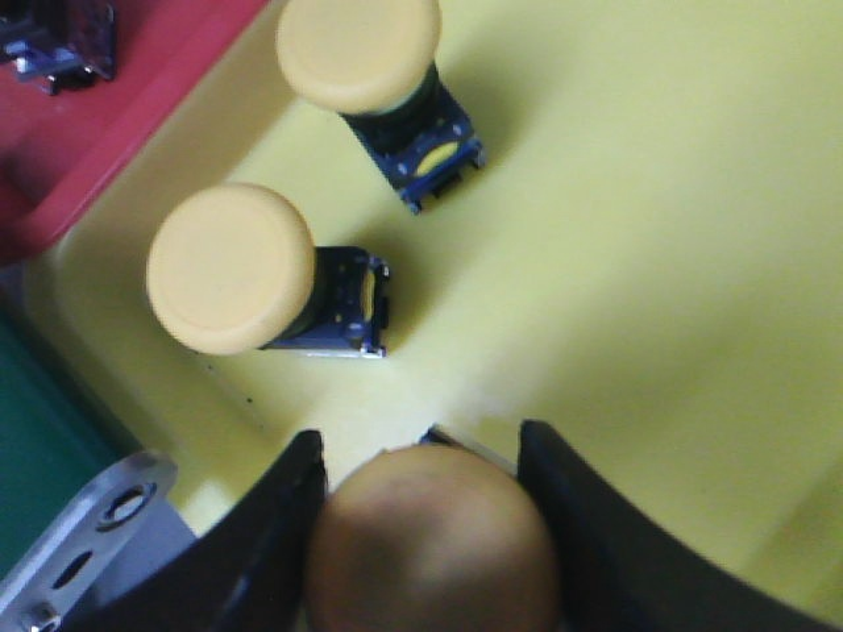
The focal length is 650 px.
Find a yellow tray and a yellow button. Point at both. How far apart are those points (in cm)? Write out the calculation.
Yellow tray: pixel (627, 283), depth ≈ 19.4 cm
Yellow button: pixel (232, 256), depth ≈ 13.8 cm
Gap in the image plane ≈ 10.2 cm
Depth gap = 19.4 − 13.8 = 5.6 cm
Total distance = √(gap in the image plane² + depth gap²) = √(10.2² + 5.6²) = 11.6 cm
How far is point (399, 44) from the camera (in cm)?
14.1
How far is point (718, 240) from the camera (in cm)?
19.0
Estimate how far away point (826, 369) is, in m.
0.178
